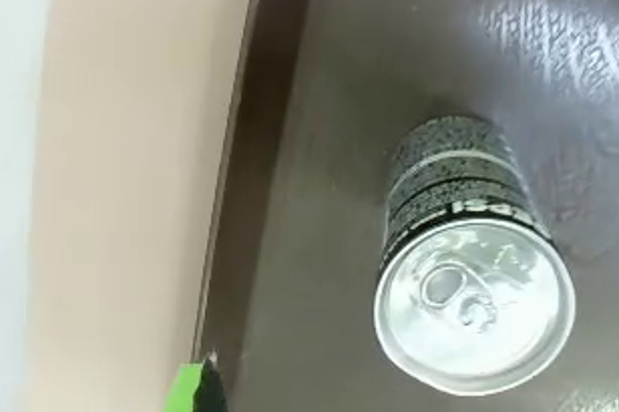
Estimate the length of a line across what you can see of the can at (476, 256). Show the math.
Physical size: about 4.5 cm
Opposite edges: (382, 256), (559, 256)
Apparent size = 559 - 382 = 177 px
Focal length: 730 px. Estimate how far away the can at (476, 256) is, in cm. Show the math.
Depth = focal length * physical size / apparent size = 730 * 4.5 / 177 = 18.6 cm
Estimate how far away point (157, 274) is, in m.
0.322
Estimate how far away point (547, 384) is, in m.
0.331
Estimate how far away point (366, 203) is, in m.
0.305
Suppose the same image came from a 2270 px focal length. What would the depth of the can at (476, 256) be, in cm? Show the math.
Depth = focal length * physical size / apparent size = 2270 * 4.5 / 177 = 57.7 cm
